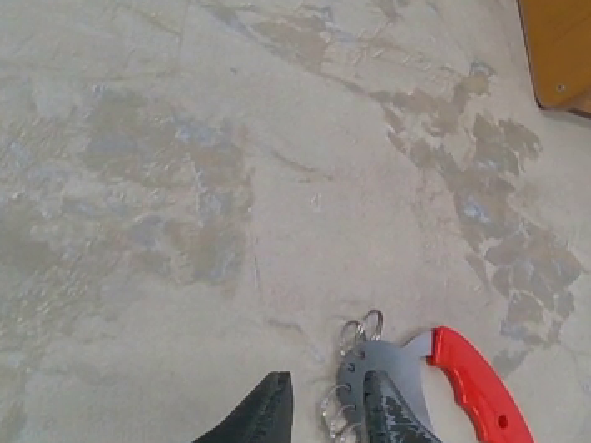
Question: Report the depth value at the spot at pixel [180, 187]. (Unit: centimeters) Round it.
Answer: 29 cm

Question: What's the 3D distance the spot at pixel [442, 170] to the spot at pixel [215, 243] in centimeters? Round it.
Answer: 15 cm

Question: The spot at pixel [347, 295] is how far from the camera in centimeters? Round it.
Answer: 31 cm

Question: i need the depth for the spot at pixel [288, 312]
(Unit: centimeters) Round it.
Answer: 29 cm

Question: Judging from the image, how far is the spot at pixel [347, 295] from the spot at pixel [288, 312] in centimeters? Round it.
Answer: 3 cm

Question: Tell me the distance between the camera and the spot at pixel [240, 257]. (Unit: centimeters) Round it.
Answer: 29 cm

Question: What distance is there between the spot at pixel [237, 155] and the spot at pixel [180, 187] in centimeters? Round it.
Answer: 3 cm

